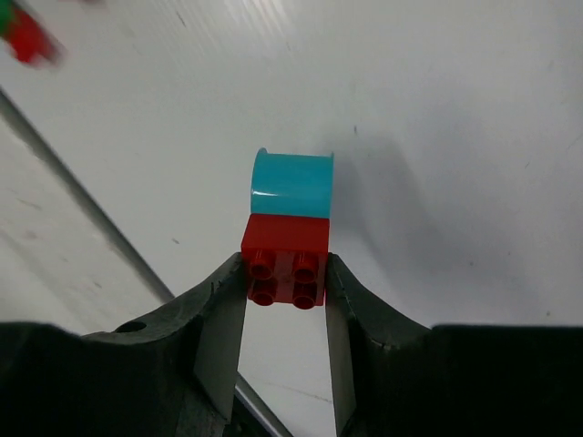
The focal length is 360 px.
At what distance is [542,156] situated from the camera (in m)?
0.17

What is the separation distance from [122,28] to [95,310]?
0.25 metres

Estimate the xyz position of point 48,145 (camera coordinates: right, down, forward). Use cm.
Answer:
(-17.5, -5.0, 24.8)

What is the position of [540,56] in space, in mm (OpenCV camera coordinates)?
(106, -70, 156)

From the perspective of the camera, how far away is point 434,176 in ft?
0.63

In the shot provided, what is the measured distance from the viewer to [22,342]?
0.03m

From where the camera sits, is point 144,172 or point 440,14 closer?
point 440,14

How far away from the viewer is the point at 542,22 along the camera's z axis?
0.15 m

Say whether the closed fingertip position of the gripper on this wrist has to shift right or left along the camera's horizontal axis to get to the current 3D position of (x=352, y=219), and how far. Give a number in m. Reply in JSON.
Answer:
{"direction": "right", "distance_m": 0.038}

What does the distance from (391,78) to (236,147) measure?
0.311 ft

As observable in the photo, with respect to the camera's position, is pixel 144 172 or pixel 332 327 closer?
pixel 332 327

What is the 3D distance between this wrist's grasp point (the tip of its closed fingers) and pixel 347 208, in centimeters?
7.8

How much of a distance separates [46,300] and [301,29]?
354 mm

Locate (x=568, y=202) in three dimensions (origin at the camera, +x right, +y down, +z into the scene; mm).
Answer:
(139, -7, 183)

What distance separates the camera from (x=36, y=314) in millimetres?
368

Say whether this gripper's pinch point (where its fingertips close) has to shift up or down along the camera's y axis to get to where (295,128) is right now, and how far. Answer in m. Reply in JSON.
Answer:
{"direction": "up", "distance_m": 0.067}

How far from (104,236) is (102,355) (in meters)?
0.26

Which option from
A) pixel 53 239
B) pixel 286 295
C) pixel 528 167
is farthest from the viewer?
pixel 53 239

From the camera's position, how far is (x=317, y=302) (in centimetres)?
14.3

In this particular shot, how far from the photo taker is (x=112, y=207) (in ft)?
0.86

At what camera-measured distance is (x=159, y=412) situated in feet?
0.20

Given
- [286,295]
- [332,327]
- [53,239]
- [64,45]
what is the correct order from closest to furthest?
[332,327] → [286,295] → [64,45] → [53,239]

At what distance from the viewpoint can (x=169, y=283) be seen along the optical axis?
28.8 centimetres

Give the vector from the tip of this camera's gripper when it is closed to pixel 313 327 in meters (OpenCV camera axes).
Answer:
(0.017, 0.066, 0.122)

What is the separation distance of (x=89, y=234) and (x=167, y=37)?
16.7 cm

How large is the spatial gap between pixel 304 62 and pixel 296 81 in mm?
10

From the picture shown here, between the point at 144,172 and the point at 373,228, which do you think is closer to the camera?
the point at 373,228
